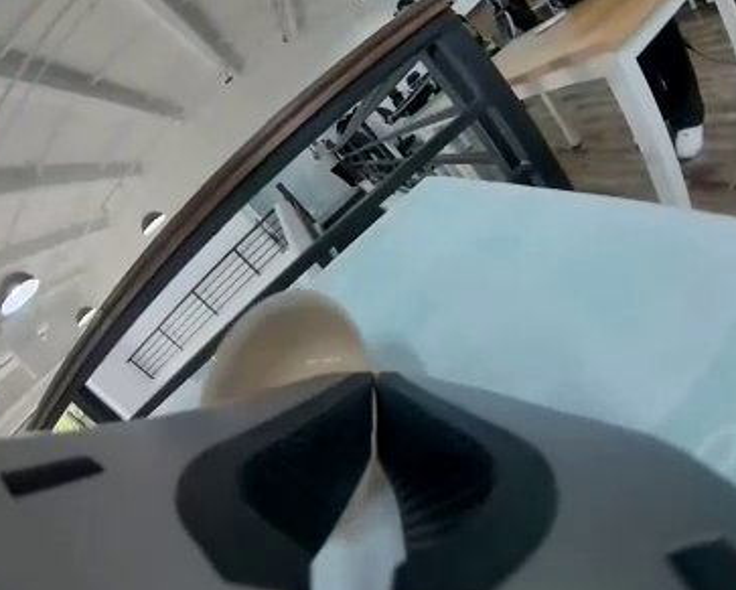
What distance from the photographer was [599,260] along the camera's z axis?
0.130 m

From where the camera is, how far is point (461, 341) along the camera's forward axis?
6.65 inches

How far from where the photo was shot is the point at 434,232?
0.287 m

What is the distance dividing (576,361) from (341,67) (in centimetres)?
54.6

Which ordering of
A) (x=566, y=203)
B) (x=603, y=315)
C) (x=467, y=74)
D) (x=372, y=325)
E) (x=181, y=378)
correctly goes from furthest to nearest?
(x=181, y=378) → (x=467, y=74) → (x=372, y=325) → (x=566, y=203) → (x=603, y=315)

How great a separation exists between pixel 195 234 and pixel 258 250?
5.989 metres

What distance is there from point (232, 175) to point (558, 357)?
54.3 cm

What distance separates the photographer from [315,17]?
411.6 centimetres

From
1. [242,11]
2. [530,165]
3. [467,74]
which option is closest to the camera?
[467,74]

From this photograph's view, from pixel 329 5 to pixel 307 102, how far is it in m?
6.069

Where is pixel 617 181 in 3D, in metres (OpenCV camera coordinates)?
(1.278, -0.517, 1.231)

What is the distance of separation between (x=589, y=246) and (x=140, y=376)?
764.8 cm

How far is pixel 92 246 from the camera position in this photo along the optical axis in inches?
192.76

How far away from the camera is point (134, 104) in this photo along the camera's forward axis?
324.3 cm

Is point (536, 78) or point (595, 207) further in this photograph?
point (536, 78)

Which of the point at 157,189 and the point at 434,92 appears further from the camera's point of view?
the point at 157,189

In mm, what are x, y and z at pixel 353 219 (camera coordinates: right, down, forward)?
(-28, -143, 579)

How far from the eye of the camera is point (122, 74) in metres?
2.669

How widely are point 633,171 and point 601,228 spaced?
1.693 metres

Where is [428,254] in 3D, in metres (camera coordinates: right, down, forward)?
(0.053, -0.034, 0.264)

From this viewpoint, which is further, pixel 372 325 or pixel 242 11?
pixel 242 11

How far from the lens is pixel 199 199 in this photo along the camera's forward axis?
1.656 ft

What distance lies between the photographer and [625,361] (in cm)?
9.5
